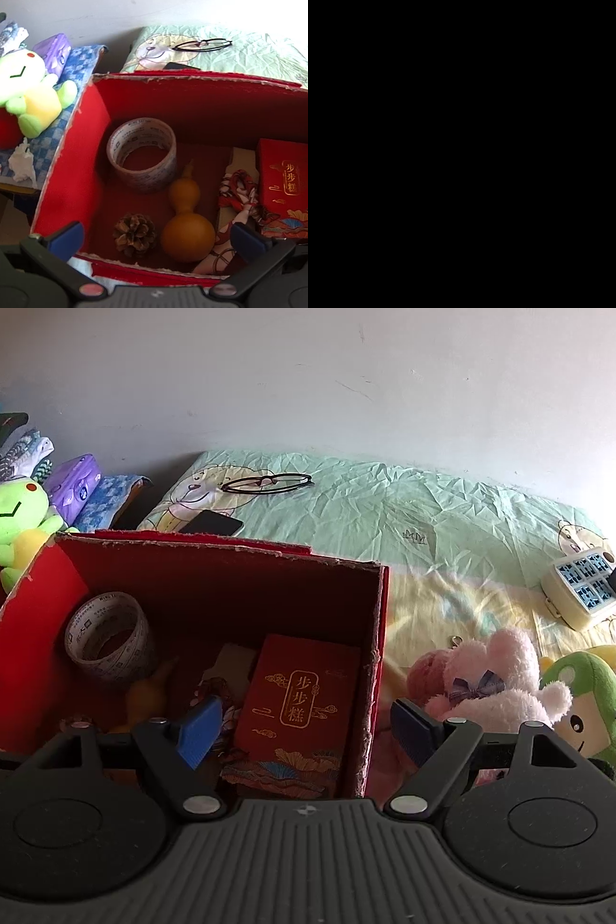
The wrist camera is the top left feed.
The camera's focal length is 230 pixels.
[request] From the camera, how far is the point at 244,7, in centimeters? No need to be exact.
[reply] 45 centimeters.
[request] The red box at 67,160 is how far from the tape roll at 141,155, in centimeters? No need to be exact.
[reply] 14 centimeters.
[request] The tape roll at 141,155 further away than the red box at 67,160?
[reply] Yes.
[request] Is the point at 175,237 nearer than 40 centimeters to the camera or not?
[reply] Yes.
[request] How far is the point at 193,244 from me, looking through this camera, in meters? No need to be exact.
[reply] 0.21 meters.
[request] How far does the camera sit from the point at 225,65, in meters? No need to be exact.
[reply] 0.42 meters.
